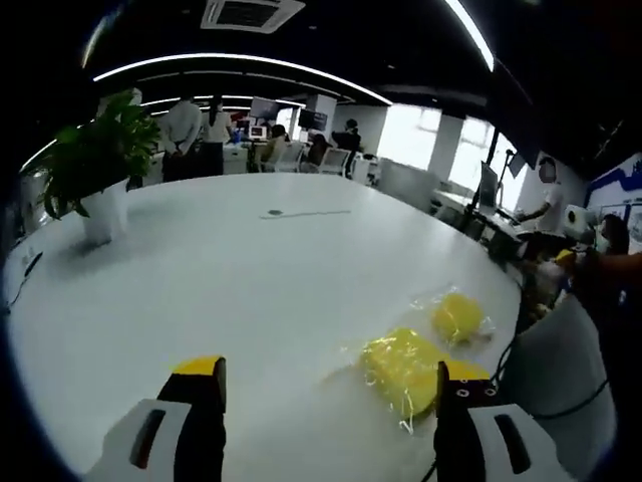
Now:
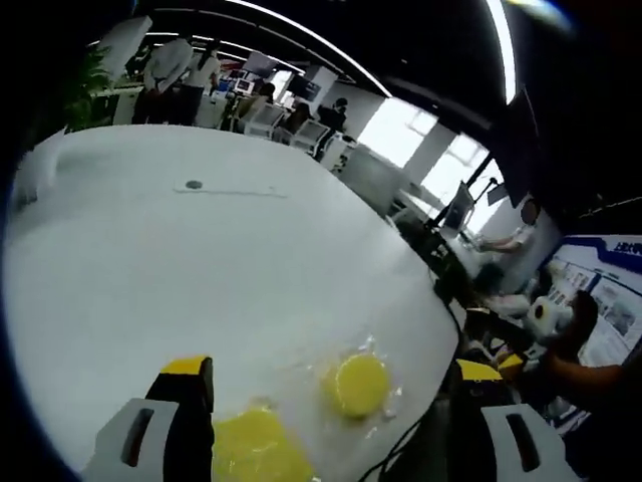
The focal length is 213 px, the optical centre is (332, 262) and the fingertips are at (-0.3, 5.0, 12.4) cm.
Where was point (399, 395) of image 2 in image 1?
[489, 321]
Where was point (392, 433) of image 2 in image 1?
[494, 352]
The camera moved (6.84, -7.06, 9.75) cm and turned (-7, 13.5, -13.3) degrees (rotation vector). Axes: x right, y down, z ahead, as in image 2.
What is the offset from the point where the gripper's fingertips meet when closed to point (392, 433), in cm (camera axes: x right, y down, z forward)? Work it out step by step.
Match in image 1: (494, 352)
Lens distortion: too large to triangulate
Estimated depth ≈ 20.9 cm
Right of the camera ≈ 8.1 cm
Down from the camera ≈ 22.9 cm
From the fingertips = (right, down, depth) − fingertips = (8.1, 22.9, 20.9) − (-0.3, 5.0, 12.4) = (8.4, 17.9, 8.5) cm
Between the fingers? no
